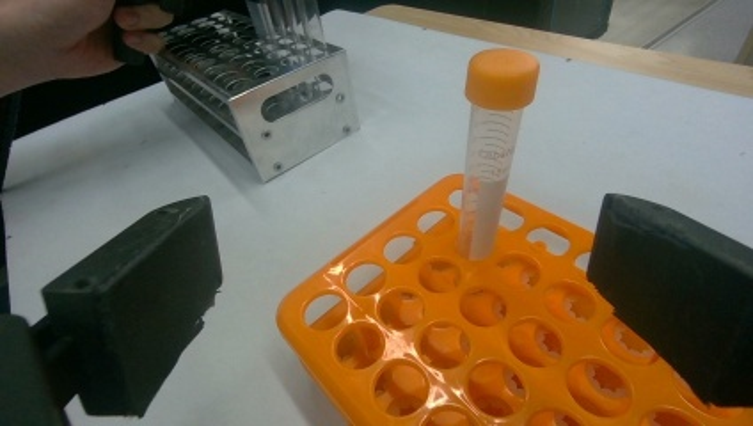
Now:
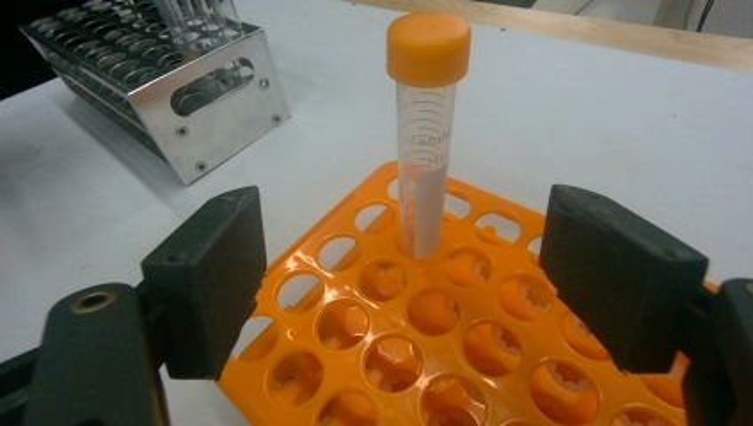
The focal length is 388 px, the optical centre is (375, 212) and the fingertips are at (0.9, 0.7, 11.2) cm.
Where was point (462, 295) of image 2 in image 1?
[510, 295]
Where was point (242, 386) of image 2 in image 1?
[313, 347]
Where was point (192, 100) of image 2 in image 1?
[277, 108]
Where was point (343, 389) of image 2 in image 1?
[398, 360]
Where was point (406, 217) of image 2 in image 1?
[466, 223]
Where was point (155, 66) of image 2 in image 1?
[251, 77]
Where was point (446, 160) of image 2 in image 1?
[507, 174]
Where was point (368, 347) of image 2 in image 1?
[422, 329]
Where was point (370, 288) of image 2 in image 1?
[426, 282]
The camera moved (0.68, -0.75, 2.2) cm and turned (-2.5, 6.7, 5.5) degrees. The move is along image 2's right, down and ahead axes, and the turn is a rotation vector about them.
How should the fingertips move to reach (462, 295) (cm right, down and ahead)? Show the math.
Same point in image 1: (510, 295)
Lens distortion: small
With the camera's turn undone = (510, 295) rotated by (2.5, -6.7, -5.5) degrees = (466, 264)
Disparity in y = 264 - 295 = -31 px
Pixels from centre = 264 - 212 = 52 px
Depth = (focal length × move down - pixels from centre × move ahead) / disparity = (388 × (-0.75) - 52 × 2.2) / (-31) = (-291 - 114.4) / (-31) = -405.4 / (-31) = 13.1 cm
Right of the camera = (x - centre x) × depth / focal length = (462 - 375) × 13.1 / 388 = 2.9 cm
Down from the camera = (y - centre y) × depth / focal length = (295 - 212) × 13.1 / 388 = 2.8 cm
From the fingertips = (right, down, depth) - fingertips = (2.9, 2.8, 13.1) - (0.9, 0.7, 11.2) = (2.0, 2.1, 1.9) cm
Between the fingers? no
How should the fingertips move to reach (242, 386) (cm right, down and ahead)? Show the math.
Same point in image 1: (313, 347)
Lens distortion: small
With the camera's turn undone = (313, 347) rotated by (2.5, -6.7, -5.5) degrees = (279, 339)
Disparity in y = 339 - 386 = -47 px
Pixels from centre = 339 - 212 = 127 px
Depth = (focal length × move down - pixels from centre × move ahead) / disparity = (388 × (-0.75) - 127 × 2.2) / (-47) = (-291 - 279.4) / (-47) = -570.4 / (-47) = 12.1 cm
Right of the camera = (x - centre x) × depth / focal length = (242 - 375) × 12.1 / 388 = -4.1 cm
Down from the camera = (y - centre y) × depth / focal length = (386 - 212) × 12.1 / 388 = 5.4 cm
From the fingertips = (right, down, depth) - fingertips = (-4.1, 5.4, 12.1) - (0.9, 0.7, 11.2) = (-5.0, 4.7, 0.9) cm
Between the fingers? no
